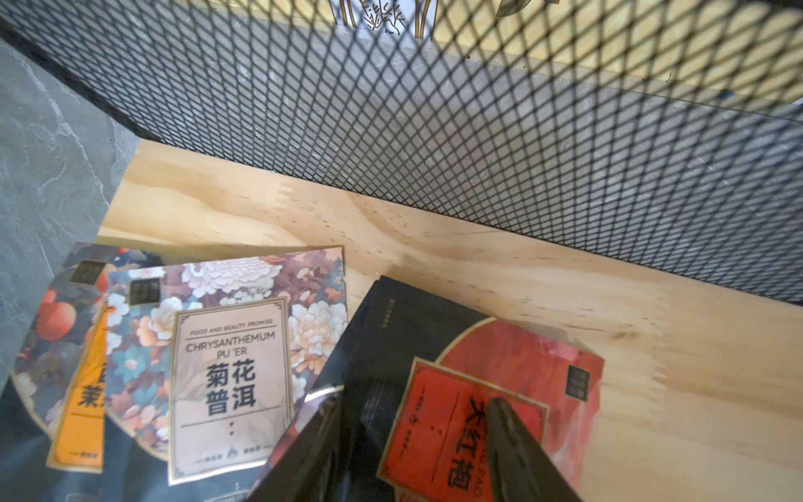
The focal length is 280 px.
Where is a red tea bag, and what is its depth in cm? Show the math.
Position in the image: (512, 361)
Opposite edges: (321, 372), (581, 465)
Apparent size = sqrt((581 - 321)^2 + (465 - 372)^2) = 276 px
True size ≈ 9.2 cm
Distance from the camera = focal length * true size / apparent size = 280 * 9.2 / 276 = 9.3 cm
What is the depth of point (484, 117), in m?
0.069
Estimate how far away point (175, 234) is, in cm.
10.8
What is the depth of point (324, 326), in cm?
10.1
